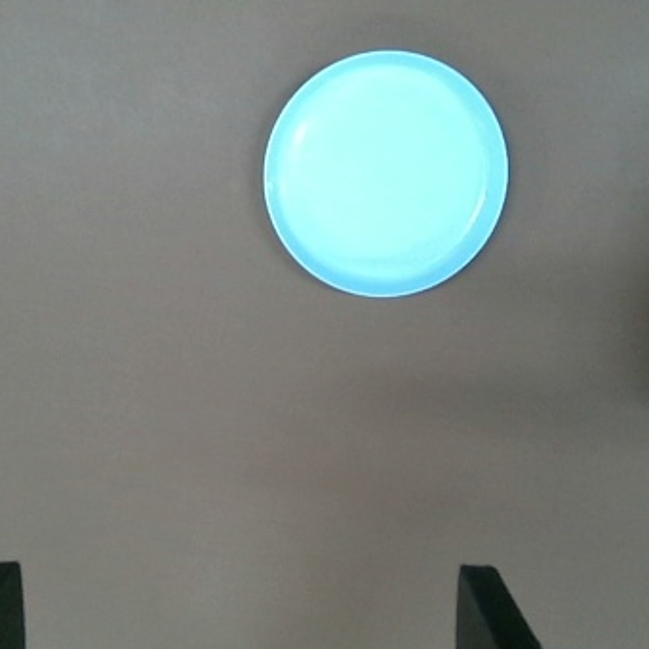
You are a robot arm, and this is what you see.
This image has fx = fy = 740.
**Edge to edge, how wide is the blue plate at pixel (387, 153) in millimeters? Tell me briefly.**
Just about 185 mm.

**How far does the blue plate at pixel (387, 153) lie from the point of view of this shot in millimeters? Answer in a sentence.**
The blue plate at pixel (387, 153) sits about 574 mm away.

